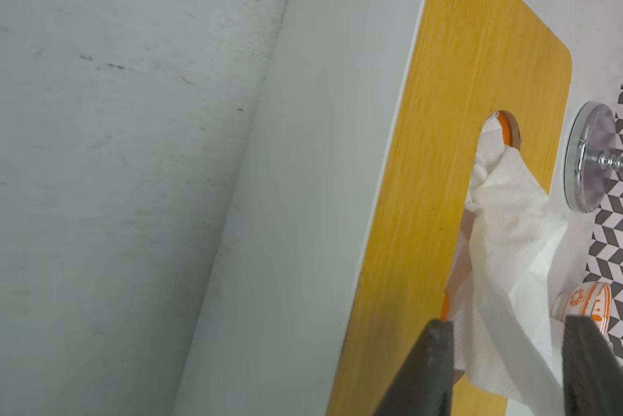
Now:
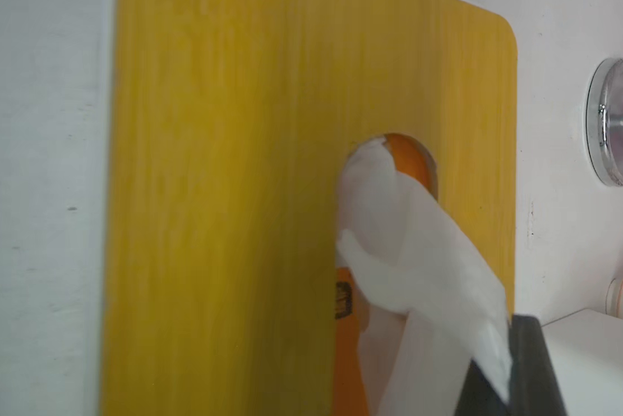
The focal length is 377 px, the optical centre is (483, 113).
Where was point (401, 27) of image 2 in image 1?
[525, 42]
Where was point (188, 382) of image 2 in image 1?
[406, 227]
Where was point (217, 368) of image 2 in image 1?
[417, 225]
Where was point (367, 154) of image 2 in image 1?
[491, 122]
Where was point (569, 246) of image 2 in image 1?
hidden
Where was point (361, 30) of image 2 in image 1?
[509, 38]
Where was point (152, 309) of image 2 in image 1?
[403, 175]
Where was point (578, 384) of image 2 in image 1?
hidden
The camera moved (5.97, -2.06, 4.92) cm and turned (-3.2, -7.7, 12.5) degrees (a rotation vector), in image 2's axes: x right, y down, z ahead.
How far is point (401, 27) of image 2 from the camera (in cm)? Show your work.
In image 1: (525, 42)
Lens distortion: small
Corrected for the turn = (525, 42) rotated by (3.2, 7.7, -12.5) degrees = (558, 5)
Parallax in x = 558 − 401 = 157 px
Pixels from centre = 558 − 483 = 75 px
Depth = (focal length × move right − pixels from centre × move ahead) ÷ parallax = (377 × 5.97 − 75 × 4.92) ÷ 157 = (2250.69 − 369) ÷ 157 = 1881.69 ÷ 157 = 12.0 cm
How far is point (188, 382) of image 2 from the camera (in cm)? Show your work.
In image 1: (406, 227)
Lens distortion: small, but non-square pixels can throw off triangulation
Depth by eye ≈ 7.7 cm
